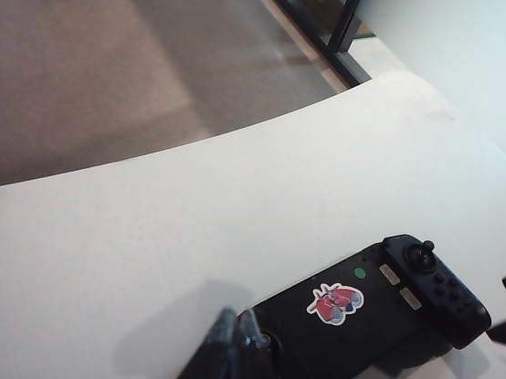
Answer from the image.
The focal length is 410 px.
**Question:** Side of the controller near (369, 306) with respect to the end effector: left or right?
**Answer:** right

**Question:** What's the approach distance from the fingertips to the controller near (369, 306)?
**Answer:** 184 millimetres

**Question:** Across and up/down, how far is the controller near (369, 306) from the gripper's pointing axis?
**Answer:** 85 millimetres to the right and 198 millimetres down

